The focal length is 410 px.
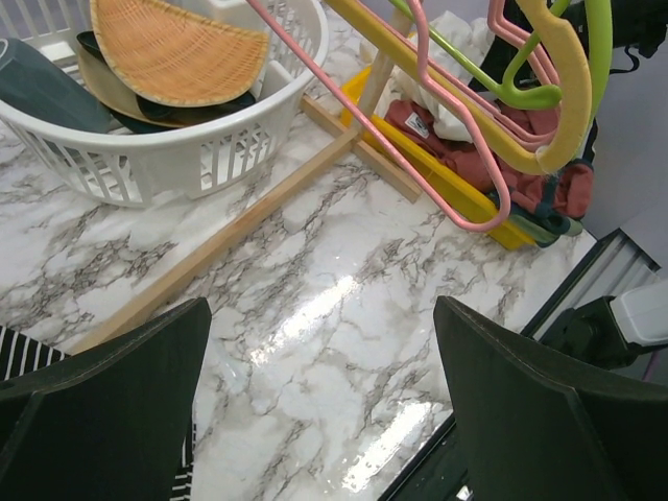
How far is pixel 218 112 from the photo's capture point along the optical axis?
518 millimetres

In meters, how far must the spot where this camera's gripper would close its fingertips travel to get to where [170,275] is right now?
0.35

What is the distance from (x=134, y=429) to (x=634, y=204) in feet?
2.62

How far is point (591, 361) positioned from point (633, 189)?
359mm

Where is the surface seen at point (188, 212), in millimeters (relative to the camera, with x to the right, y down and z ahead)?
(-193, -56, 530)

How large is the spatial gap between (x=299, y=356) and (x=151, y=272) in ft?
0.66

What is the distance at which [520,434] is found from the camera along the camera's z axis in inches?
3.09

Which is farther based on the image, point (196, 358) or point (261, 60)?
point (261, 60)

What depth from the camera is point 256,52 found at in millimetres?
566

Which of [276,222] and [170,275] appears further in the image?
[276,222]

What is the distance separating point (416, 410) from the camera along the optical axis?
1.604 ft

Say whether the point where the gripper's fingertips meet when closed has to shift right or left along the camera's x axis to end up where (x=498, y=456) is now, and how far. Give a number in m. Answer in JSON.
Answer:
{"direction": "right", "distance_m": 0.042}

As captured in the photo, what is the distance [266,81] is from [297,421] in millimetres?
439

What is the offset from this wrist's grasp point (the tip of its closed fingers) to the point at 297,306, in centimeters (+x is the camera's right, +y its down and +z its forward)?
(-4.2, 4.5, 36.2)

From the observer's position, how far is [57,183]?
505 millimetres

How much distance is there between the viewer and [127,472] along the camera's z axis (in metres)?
0.09

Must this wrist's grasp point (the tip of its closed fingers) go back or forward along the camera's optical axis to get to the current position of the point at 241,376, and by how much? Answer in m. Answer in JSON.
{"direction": "forward", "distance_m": 0.309}

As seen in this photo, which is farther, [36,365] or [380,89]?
[380,89]

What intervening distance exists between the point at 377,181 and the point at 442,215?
4.45 inches

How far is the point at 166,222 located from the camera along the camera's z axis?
0.52 m

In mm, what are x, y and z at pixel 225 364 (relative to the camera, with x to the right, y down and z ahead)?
(-125, 123, 459)

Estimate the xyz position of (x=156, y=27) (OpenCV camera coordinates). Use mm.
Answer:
(-245, -308, 547)

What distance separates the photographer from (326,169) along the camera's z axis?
0.62 meters

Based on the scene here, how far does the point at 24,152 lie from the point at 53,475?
0.58 metres

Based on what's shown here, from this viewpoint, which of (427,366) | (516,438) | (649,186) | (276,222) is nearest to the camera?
(516,438)

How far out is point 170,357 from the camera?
0.12m

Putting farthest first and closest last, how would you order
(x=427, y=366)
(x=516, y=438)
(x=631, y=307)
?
(x=427, y=366)
(x=631, y=307)
(x=516, y=438)
